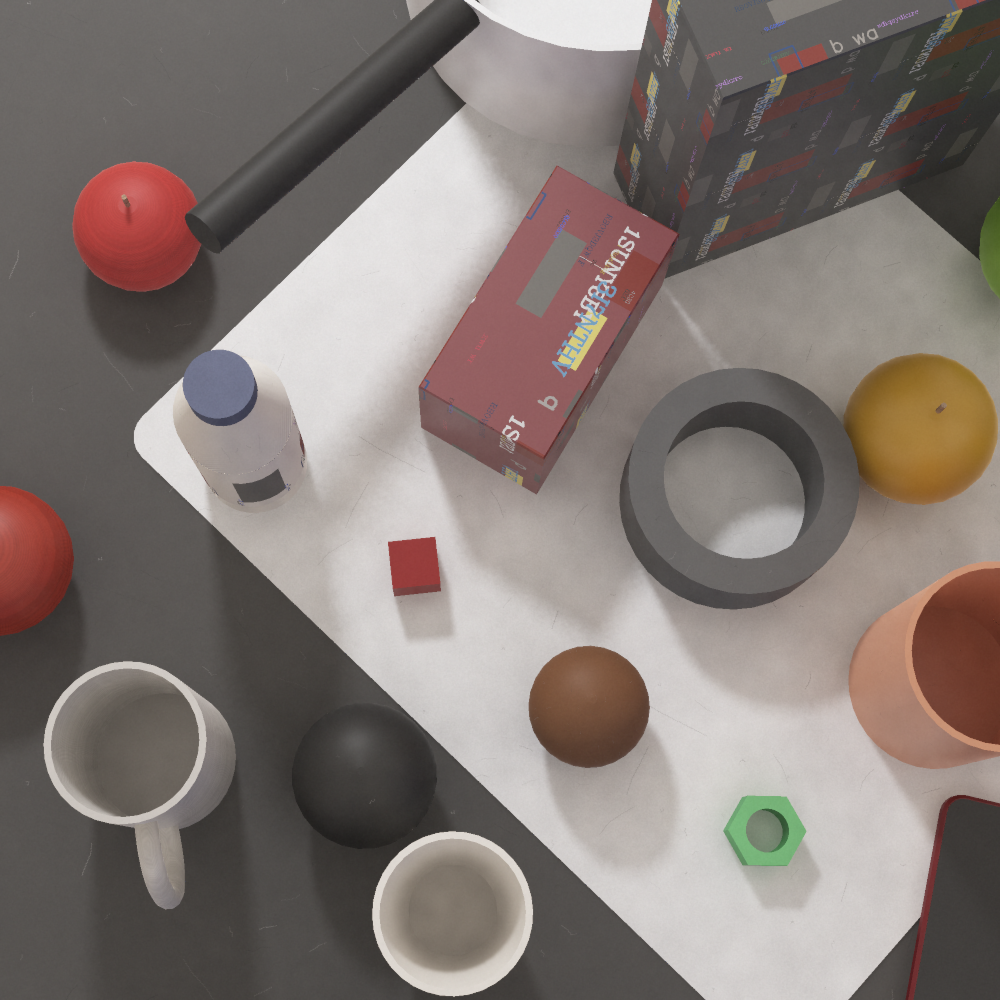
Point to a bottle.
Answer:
(240, 431)

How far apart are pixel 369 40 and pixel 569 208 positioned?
0.575ft

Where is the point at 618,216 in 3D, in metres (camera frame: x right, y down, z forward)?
(0.056, -0.133, 0.839)

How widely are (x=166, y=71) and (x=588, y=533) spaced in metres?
0.33

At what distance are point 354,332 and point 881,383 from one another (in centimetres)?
26.2

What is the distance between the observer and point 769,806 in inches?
33.10

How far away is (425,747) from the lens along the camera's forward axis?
0.81 metres

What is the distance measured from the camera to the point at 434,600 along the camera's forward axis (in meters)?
0.88

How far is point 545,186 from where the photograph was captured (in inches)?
33.11

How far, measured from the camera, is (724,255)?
36.00 inches

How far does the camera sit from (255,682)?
86.5 centimetres

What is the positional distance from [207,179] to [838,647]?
0.40 metres

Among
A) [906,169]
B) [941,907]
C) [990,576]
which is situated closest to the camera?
[990,576]

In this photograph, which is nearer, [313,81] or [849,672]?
[849,672]

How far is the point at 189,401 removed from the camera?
0.75 metres

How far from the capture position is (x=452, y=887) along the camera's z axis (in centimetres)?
84.3

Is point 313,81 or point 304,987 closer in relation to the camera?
point 304,987

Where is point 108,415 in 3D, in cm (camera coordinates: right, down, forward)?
(-19.5, -4.2, 89.1)
